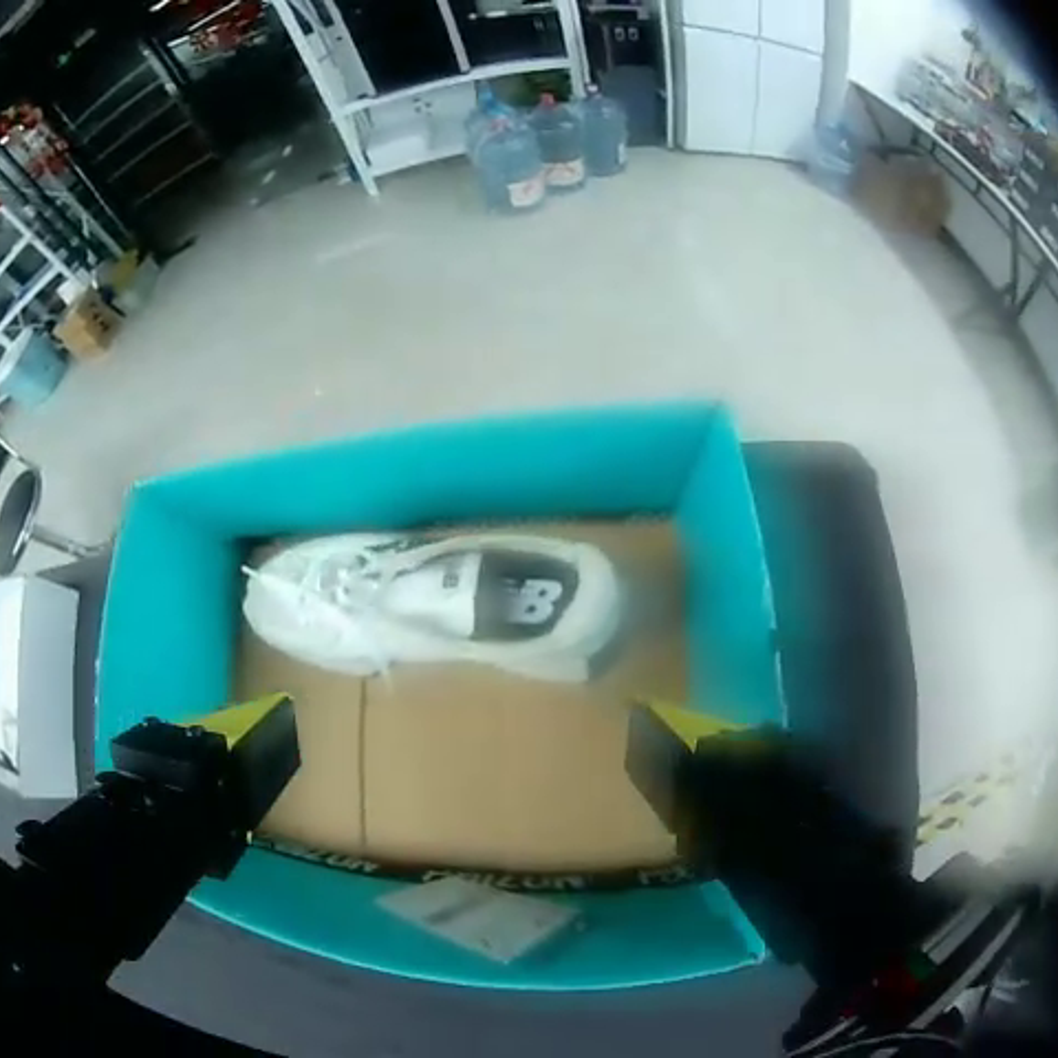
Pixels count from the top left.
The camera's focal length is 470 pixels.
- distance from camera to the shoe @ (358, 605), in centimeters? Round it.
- About 28 centimeters
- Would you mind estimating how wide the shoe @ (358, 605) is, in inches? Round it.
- About 3 inches
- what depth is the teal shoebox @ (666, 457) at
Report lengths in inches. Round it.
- About 10 inches
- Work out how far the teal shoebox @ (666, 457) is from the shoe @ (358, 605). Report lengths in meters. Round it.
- About 0.21 meters
